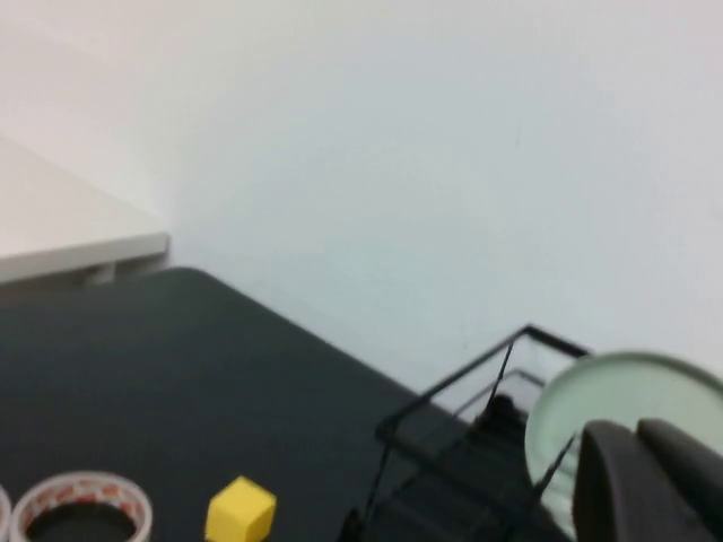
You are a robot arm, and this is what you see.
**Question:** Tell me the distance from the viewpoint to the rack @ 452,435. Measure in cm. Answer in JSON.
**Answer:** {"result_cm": 64.9}

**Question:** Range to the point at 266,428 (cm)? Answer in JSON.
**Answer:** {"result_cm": 60.7}

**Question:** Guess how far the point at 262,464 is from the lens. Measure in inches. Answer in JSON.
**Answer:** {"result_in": 22.2}

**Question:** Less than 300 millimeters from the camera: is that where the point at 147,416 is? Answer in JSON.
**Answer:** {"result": false}

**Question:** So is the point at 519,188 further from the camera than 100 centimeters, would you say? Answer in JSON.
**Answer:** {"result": false}

